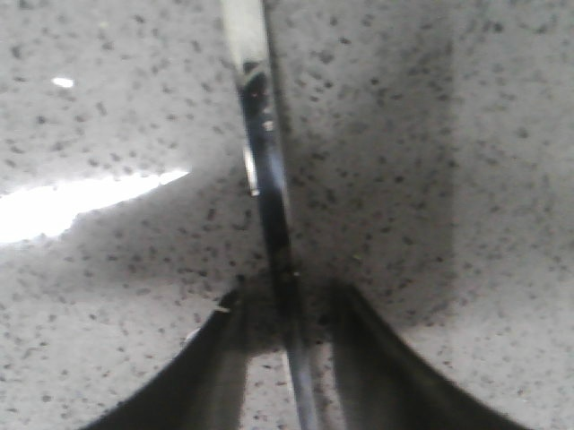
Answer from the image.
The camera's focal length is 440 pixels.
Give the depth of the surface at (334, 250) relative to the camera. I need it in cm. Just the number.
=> 12.1
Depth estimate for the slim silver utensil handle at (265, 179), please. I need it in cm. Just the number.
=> 11.3
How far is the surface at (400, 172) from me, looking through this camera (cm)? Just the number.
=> 11.6
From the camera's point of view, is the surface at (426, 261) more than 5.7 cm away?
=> yes
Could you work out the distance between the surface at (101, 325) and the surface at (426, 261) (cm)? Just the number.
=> 9.2
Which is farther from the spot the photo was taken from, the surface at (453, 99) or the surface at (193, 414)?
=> surface at (453, 99)
